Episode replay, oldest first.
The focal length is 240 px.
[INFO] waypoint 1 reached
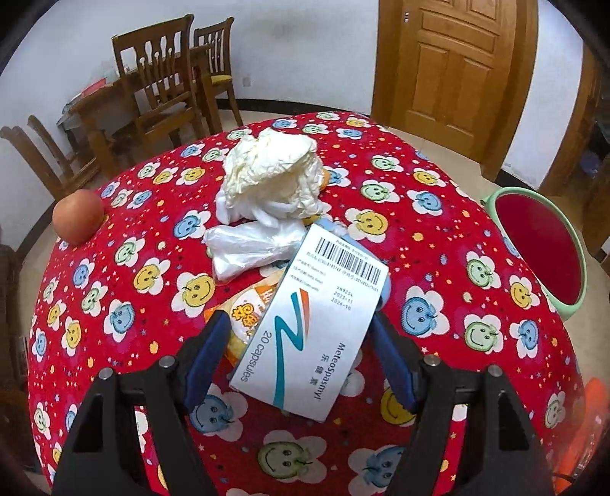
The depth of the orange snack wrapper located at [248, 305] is 126 millimeters.
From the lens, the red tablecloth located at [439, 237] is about 175 millimeters away.
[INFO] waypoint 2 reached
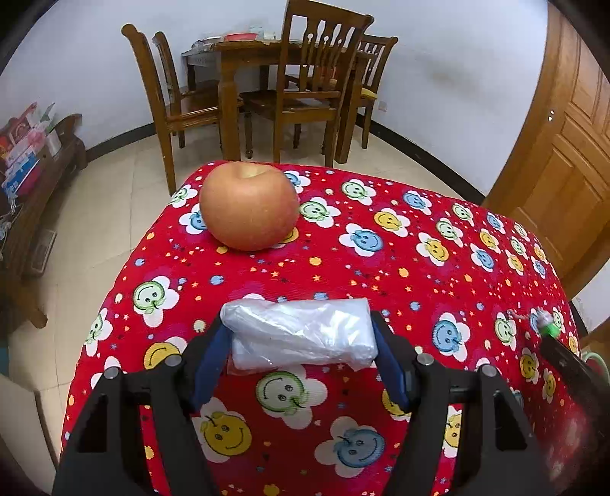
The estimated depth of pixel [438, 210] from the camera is 242 millimeters.
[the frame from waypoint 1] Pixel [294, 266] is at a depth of 109 millimeters.
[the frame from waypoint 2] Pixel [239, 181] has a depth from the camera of 150 millimeters.
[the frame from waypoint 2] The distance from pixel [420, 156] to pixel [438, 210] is 1684 millimeters.
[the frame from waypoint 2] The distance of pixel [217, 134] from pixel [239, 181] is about 1866 millimeters.
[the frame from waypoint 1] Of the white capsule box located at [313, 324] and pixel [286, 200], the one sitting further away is pixel [286, 200].
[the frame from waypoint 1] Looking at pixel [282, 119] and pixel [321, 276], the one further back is pixel [282, 119].
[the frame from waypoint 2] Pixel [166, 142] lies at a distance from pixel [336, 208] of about 1053 millimeters.
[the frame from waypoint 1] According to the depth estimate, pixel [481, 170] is 1236 millimeters from the camera.
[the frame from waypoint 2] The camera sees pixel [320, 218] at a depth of 213 millimeters.
